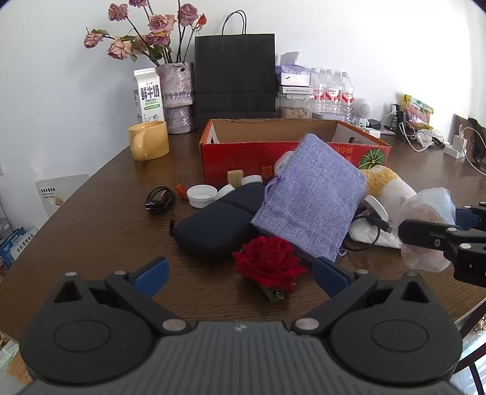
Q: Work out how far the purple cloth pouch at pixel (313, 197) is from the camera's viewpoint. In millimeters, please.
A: ~225 mm
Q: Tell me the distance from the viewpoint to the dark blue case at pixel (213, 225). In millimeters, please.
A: ~221 mm
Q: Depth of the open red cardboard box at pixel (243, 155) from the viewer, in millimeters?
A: ~325 mm
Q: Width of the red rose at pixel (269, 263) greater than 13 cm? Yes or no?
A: no
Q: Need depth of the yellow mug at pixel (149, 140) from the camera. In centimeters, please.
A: ~46.2 cm
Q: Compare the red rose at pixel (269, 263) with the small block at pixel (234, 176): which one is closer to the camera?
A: the red rose
